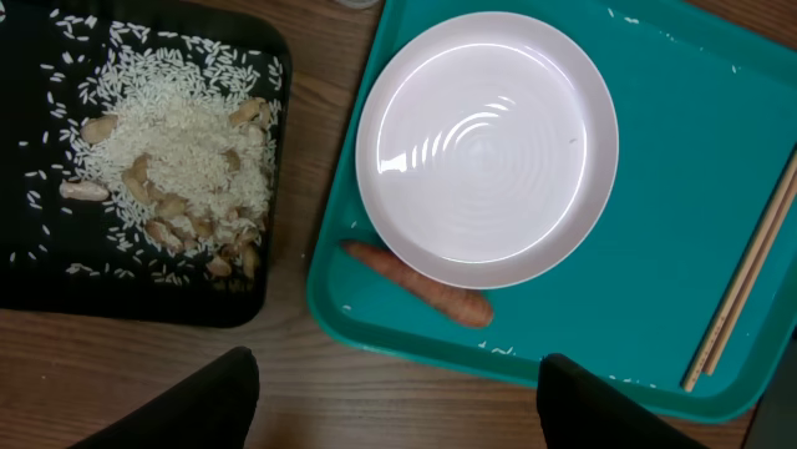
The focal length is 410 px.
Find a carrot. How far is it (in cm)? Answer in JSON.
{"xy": [461, 303], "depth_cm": 29.0}
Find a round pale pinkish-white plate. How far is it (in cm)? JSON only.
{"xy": [488, 151], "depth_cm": 29.1}
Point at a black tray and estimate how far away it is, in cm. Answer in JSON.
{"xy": [219, 303], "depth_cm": 28.3}
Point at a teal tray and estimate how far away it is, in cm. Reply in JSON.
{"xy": [615, 311], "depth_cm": 33.6}
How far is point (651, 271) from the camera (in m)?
0.333
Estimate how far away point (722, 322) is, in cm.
34.8
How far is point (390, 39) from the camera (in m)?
0.265
